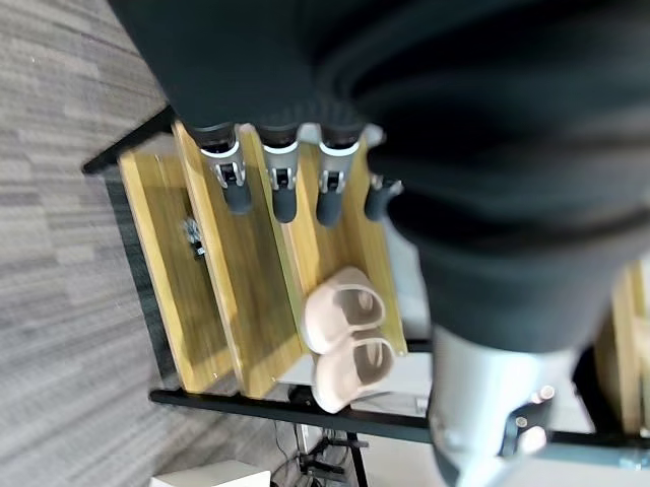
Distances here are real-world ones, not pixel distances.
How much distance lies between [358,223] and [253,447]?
2.633 ft

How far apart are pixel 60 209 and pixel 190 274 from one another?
27.5 cm

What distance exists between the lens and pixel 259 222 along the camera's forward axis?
714 millimetres

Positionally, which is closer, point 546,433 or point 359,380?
point 546,433

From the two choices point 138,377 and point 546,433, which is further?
point 138,377

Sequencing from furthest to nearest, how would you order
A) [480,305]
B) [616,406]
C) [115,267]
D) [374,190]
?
[115,267], [616,406], [374,190], [480,305]

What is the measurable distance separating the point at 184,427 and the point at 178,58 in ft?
3.080

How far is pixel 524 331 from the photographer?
0.063m

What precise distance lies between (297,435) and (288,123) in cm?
131.5

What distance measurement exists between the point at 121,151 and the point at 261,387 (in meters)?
0.540

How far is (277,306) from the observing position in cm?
72.9

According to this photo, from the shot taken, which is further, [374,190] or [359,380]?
[359,380]

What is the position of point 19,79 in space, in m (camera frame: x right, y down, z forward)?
(-0.600, -0.353, 0.590)

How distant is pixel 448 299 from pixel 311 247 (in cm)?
50.1

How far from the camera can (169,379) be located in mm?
788

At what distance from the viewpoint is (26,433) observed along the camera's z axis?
0.538 m

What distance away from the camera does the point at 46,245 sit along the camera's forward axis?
0.602m

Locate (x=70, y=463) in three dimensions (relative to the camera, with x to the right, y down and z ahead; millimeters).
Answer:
(-494, 376, 588)

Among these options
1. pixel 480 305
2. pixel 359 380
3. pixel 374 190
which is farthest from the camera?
pixel 359 380

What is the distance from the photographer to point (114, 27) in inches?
30.36

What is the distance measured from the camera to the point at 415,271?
26.89 inches

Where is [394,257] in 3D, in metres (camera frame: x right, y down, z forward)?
(0.136, -0.013, 0.696)

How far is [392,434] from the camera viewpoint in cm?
45.4
